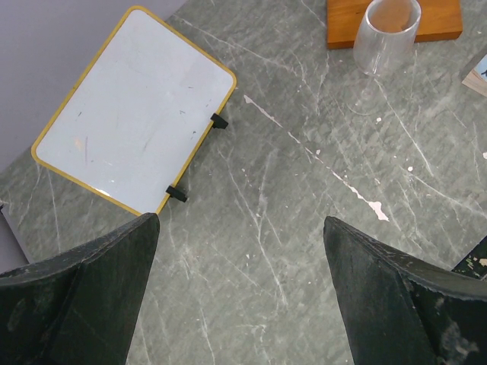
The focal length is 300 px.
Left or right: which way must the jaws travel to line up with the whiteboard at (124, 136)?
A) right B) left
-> B) left
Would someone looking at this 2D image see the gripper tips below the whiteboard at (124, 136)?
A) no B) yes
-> B) yes
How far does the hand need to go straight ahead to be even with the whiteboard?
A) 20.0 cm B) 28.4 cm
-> B) 28.4 cm
